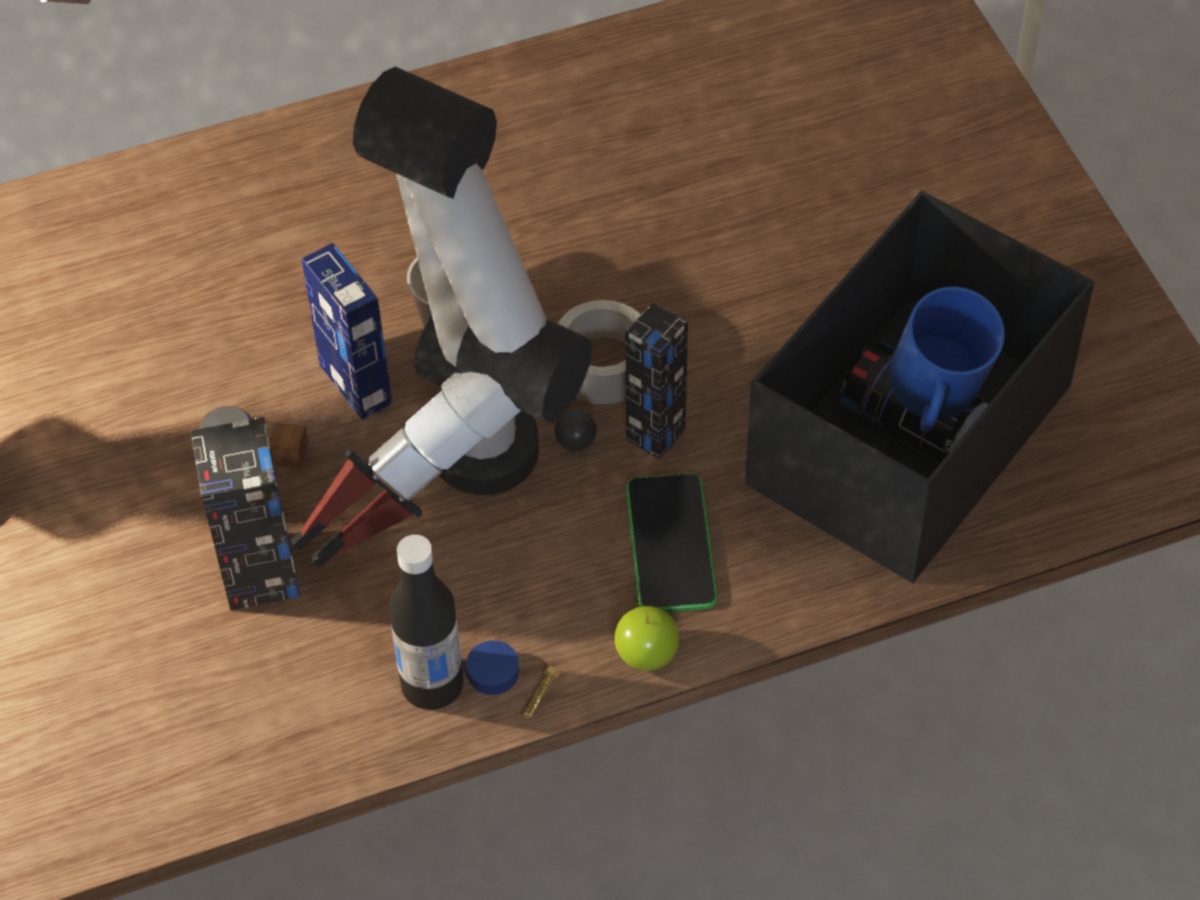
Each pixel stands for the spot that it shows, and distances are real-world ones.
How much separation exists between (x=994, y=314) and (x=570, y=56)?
71.1cm

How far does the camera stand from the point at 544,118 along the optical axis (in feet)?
9.226

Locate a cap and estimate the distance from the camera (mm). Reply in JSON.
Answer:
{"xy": [492, 667], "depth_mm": 2375}

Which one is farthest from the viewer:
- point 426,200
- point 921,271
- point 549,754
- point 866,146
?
point 549,754

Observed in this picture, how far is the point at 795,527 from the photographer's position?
2485mm

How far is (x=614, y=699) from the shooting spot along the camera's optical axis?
2374 mm

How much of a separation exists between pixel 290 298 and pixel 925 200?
2.228 feet

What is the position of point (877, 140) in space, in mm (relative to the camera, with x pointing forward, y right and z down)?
(2786, 309, -344)

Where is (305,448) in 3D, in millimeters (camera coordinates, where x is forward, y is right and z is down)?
(2541, -299, -2)

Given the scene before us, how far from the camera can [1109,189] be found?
12.185 ft

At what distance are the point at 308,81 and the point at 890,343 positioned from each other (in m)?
1.530

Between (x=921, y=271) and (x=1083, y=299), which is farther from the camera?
(x=921, y=271)

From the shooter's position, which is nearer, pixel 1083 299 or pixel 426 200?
pixel 426 200

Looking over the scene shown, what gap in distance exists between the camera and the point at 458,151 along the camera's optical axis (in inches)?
81.34

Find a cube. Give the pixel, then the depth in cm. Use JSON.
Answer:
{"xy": [288, 444], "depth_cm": 251.4}

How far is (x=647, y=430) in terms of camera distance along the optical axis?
2509 millimetres

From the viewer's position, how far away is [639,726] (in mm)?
3195

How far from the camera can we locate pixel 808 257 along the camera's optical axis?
2.688 meters

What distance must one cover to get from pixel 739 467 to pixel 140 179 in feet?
2.494
